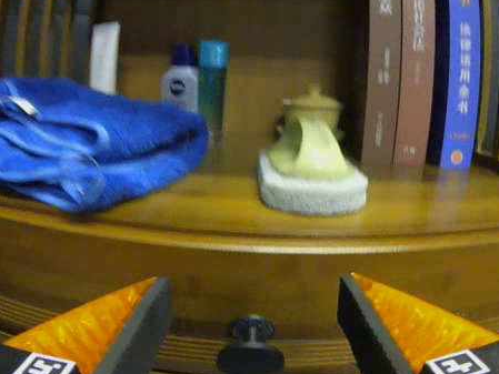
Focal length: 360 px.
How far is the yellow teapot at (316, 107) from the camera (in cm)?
45.5
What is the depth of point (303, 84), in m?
0.531
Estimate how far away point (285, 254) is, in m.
0.181
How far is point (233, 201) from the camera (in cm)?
24.5
